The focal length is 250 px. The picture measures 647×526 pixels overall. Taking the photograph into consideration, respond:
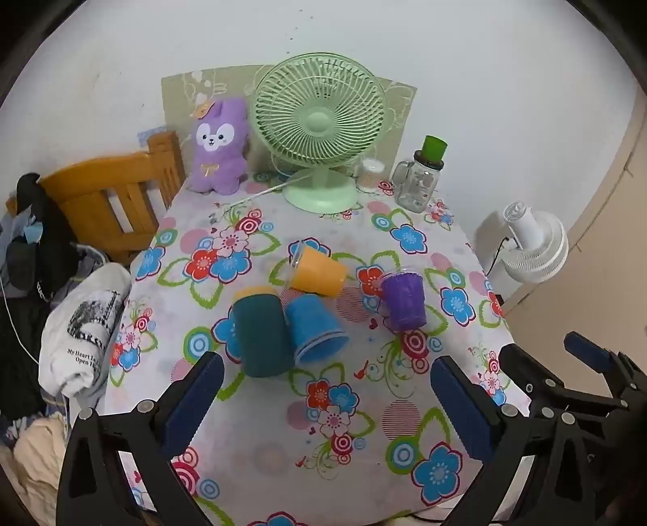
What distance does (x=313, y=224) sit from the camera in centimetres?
49.1

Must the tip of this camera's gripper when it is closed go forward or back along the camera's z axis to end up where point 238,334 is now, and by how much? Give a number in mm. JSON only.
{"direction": "forward", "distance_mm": 162}

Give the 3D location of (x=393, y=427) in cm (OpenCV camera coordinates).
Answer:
(9.1, 19.4, 28.1)

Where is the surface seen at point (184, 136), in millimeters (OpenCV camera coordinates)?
(-353, -361, 468)

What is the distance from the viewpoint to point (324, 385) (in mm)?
308

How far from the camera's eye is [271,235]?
45.7 centimetres

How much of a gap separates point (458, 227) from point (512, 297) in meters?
1.04

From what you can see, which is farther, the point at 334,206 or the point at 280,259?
the point at 334,206

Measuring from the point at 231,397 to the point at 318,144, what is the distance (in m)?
0.39

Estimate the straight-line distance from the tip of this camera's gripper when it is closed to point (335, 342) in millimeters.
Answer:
207

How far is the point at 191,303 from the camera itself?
1.148 feet

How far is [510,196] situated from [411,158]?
460 mm

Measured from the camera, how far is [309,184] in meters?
0.53

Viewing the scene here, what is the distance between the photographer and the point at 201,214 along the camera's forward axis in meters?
0.47

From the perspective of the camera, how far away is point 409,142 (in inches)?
21.96

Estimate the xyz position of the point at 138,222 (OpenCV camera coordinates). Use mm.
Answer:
(-591, -187, 603)

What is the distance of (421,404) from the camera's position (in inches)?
11.96

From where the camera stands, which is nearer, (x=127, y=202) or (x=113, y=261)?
(x=127, y=202)

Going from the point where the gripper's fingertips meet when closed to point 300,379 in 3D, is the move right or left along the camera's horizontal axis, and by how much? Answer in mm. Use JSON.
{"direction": "left", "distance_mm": 33}

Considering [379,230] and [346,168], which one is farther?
[346,168]

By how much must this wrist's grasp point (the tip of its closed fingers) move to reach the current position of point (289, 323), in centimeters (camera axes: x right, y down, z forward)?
(-4.7, 2.0, 18.6)

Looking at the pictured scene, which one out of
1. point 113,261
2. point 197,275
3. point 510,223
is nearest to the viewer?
point 197,275

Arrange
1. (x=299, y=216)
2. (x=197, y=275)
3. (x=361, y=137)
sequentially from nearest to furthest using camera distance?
(x=361, y=137) → (x=197, y=275) → (x=299, y=216)

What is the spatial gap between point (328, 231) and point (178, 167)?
1.394 ft

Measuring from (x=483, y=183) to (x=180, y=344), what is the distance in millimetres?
916

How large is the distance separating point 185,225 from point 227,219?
0.309 feet

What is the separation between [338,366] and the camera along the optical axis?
327 millimetres
